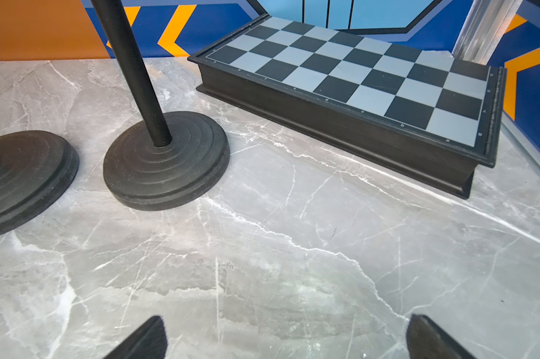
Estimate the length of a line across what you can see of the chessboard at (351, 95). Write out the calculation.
Actual span ~ 31.7 cm
Edge pixels: (198, 52), (497, 137)
Span in the image = sqrt((497 - 198)**2 + (137 - 52)**2) = 311 px
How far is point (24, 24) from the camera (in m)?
0.38
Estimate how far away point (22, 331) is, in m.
0.16
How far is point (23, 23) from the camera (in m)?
0.38
